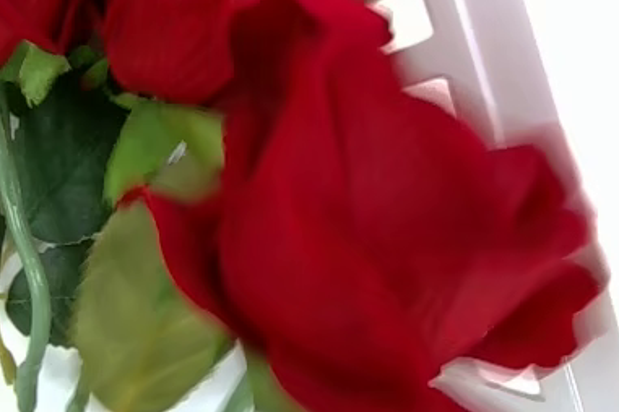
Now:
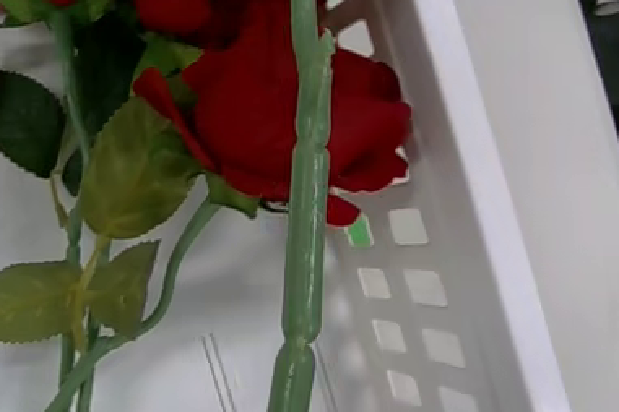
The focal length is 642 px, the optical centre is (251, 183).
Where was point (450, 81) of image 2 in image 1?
[601, 189]
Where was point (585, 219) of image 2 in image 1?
out of view
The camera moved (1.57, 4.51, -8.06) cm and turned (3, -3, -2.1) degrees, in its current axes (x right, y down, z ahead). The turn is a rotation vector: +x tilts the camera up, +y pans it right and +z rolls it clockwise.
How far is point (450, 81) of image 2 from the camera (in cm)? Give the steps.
In image 1: (601, 189)
Lens distortion: small
Without the rotation = (601, 189) rotated by (-3, 3, 2.1) degrees = (646, 237)
Disparity in x = 646 − 450 = 196 px
Pixels from centre = 646 − 251 = 395 px
Depth = (focal length × move right − pixels from centre × move ahead) / disparity = (642 × 1.57 − 395 × (-8.06)) / 196 = (1007.94 − (-3183.7)) / 196 = 4191.64 / 196 = 21.4 cm
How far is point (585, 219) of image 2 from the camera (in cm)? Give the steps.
In image 1: out of view, so can't triangulate
Estimated depth ≈ 36.2 cm
